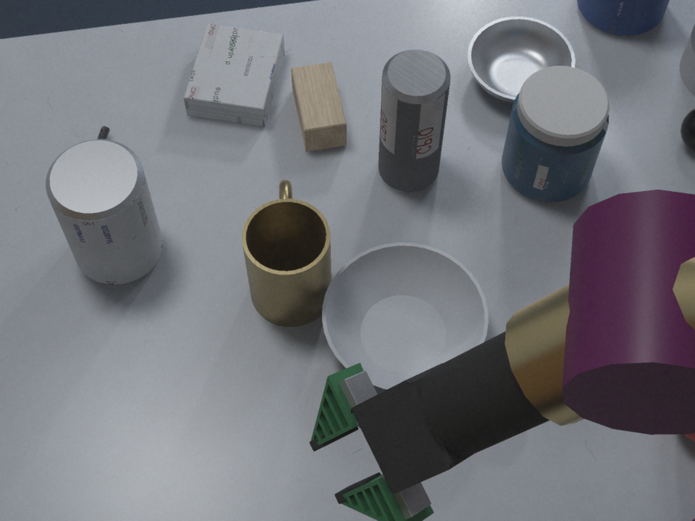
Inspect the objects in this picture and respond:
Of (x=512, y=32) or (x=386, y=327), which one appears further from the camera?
(x=512, y=32)

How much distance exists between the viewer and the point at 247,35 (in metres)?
1.020

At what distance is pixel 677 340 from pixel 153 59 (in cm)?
66.1

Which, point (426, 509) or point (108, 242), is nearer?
point (426, 509)

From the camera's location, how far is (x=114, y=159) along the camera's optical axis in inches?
33.60

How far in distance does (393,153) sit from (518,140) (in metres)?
0.103

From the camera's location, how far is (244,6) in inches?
61.59

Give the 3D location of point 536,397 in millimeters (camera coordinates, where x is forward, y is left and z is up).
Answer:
(579, -98, -71)

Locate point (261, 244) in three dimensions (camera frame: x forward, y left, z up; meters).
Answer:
(0.897, 0.069, 0.013)

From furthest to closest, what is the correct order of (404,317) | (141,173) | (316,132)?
(316,132)
(404,317)
(141,173)

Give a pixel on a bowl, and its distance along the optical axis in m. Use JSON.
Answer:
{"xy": [402, 311], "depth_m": 0.909}

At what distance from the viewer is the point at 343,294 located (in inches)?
35.24

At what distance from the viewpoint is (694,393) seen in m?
0.531

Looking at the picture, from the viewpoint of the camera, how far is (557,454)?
0.854m

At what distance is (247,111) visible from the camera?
987mm

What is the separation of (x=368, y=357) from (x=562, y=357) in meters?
0.336

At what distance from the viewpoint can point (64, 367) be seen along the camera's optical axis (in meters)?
0.889

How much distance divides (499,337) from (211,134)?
46.5cm
